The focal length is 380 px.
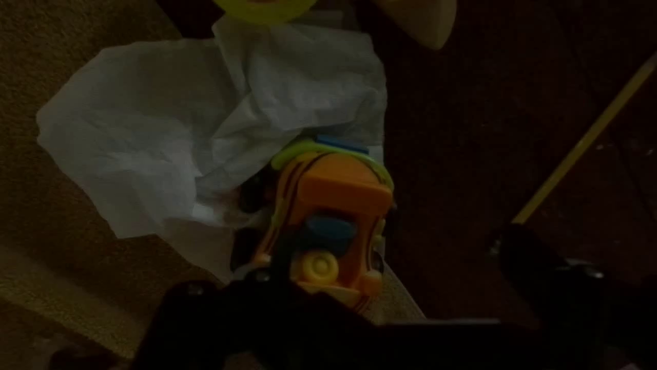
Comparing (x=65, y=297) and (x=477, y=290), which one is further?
(x=477, y=290)

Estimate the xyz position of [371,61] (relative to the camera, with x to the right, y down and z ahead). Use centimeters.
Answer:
(2.2, -6.9, 20.6)

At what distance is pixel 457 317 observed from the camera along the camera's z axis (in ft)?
1.003

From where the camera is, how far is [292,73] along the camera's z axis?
7.93 inches

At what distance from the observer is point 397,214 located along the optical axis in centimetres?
25.3

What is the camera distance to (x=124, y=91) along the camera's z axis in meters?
0.185

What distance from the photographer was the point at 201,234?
9.15 inches

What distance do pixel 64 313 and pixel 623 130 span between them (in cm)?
37.9

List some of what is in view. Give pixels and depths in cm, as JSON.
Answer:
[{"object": "thin stick", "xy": [582, 147], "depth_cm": 25.5}, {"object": "toy", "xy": [341, 178], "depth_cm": 18.3}]

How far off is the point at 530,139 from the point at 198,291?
229mm

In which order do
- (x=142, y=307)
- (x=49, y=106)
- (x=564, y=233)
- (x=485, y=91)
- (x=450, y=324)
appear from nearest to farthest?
(x=450, y=324)
(x=49, y=106)
(x=485, y=91)
(x=142, y=307)
(x=564, y=233)

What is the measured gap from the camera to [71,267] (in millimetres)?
237

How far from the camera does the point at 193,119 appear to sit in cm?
20.4

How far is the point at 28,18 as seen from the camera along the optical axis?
18.6 cm

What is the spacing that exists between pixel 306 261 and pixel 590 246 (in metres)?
0.232

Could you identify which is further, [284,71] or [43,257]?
[43,257]

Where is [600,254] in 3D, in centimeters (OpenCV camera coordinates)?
(21.1, 5.3, 29.6)

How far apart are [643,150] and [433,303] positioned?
7.19 inches
